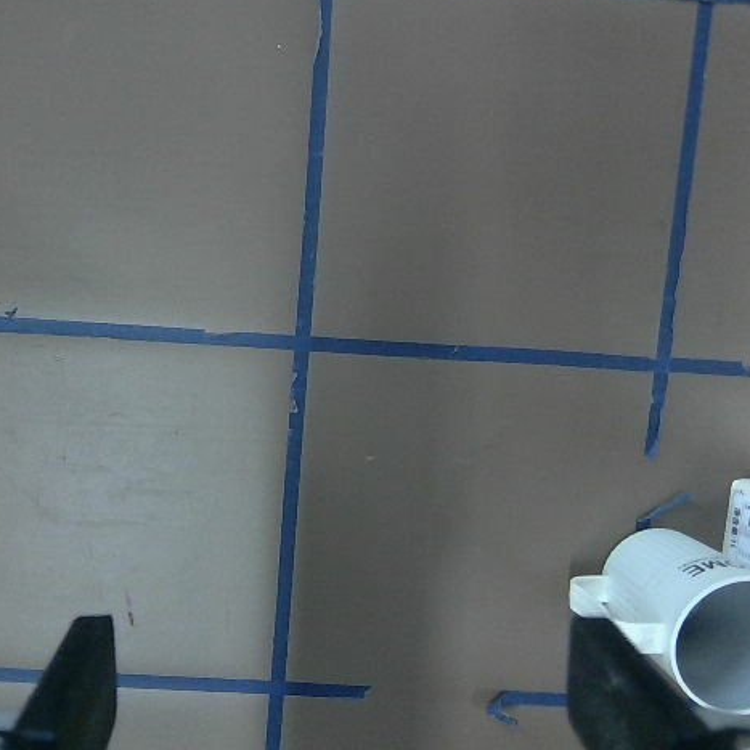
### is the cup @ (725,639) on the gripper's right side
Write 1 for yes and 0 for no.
1

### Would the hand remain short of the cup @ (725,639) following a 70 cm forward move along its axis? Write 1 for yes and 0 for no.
0

